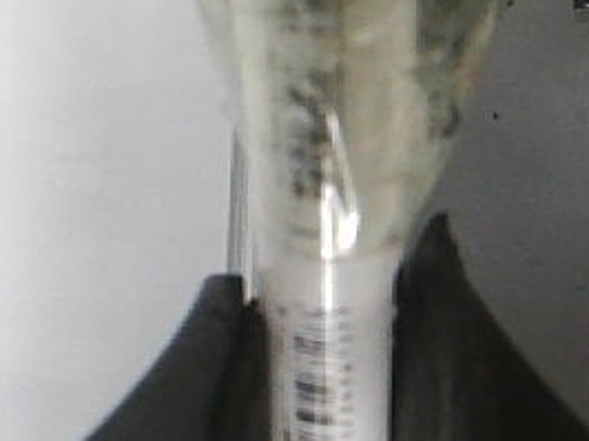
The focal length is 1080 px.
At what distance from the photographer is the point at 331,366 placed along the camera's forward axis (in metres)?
0.117

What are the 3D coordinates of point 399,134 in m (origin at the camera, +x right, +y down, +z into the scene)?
(0.010, -0.008, 0.106)

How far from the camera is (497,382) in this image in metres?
0.096

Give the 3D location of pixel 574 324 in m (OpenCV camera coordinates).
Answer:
(0.264, 0.097, 1.028)

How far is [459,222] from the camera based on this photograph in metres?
1.044

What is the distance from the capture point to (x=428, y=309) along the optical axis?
0.107 metres

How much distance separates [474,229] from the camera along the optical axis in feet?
3.417

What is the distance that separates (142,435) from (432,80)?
4.4cm

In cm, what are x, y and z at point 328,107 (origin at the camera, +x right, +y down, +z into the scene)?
(0.3, -1.1, 10.2)

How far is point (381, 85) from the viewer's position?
10.2 centimetres

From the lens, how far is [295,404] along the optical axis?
0.393ft

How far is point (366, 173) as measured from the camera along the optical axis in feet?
0.347

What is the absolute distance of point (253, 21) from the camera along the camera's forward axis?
0.328ft
